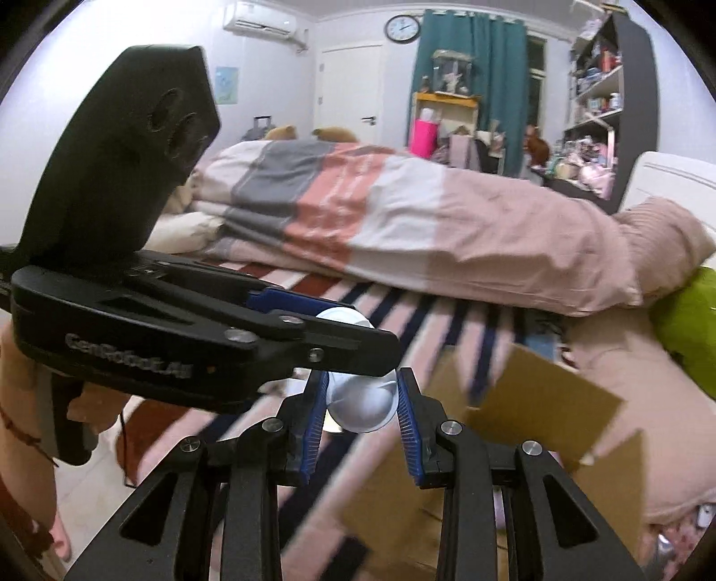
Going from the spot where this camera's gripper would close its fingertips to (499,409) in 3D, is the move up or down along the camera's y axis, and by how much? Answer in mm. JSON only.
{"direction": "down", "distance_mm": 55}

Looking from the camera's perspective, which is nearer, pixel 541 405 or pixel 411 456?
pixel 411 456

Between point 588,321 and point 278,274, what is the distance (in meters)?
0.678

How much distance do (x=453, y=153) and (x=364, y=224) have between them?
7.151 ft

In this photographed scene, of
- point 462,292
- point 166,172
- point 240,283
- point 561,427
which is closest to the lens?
point 166,172

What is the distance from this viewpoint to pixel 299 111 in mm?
2668

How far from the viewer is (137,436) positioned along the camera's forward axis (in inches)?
9.66

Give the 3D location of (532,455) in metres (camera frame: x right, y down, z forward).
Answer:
(0.051, 0.044, 0.059)

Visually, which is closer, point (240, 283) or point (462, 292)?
point (240, 283)

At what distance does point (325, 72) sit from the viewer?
8.241 ft

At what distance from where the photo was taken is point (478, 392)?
36.3cm

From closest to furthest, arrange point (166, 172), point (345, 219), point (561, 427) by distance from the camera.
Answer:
point (166, 172)
point (561, 427)
point (345, 219)

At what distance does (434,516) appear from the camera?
8.46 inches

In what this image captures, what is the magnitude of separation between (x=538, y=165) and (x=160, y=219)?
244.8cm

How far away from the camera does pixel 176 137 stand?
62mm

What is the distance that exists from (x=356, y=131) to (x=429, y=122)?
105.1cm

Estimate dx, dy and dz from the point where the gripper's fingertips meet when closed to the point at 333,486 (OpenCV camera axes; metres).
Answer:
(-0.026, 0.158, 0.120)

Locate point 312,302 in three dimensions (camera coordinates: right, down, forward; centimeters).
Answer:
(-2.0, -0.1, 12.6)

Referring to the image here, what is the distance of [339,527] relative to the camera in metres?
0.208

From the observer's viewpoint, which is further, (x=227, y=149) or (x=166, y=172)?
(x=227, y=149)

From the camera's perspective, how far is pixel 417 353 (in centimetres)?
42.9

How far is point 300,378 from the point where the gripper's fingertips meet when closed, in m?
0.244

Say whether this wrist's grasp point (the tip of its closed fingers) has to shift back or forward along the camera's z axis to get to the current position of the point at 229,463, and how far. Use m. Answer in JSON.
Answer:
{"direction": "back", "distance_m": 0.066}

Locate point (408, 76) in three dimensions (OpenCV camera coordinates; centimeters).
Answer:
(55.8, -246.7, 218.0)

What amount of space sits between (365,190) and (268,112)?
269.6 centimetres

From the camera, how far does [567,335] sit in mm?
454

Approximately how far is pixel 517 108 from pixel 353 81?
73.61 inches
